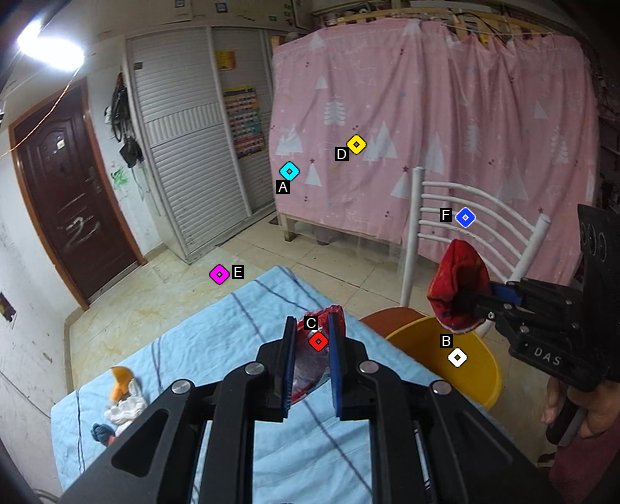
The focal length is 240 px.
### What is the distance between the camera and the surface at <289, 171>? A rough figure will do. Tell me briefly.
In this image, the depth of the surface at <289, 171> is roughly 1.5 meters.

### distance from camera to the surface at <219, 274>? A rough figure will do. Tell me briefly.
Along the camera's viewing axis, the surface at <219, 274> is 1.7 meters out.

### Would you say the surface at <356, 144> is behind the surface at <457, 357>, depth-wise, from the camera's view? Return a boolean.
true

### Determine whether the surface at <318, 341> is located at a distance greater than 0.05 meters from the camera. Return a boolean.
true

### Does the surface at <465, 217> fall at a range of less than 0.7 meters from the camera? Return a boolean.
true

